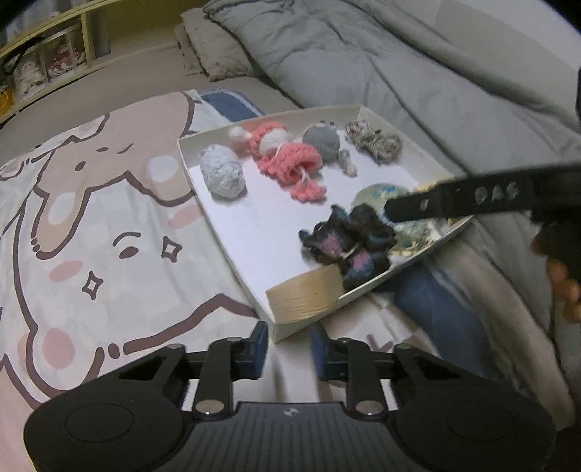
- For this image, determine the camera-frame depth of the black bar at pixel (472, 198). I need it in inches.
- 3.9 in
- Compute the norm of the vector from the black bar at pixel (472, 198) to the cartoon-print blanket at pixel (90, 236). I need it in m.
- 0.362 m
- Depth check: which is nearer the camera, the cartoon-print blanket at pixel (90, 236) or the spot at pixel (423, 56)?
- the cartoon-print blanket at pixel (90, 236)
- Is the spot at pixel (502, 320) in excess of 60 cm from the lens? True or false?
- false
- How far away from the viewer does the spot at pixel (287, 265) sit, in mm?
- 267 mm
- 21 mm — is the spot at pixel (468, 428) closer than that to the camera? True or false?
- false
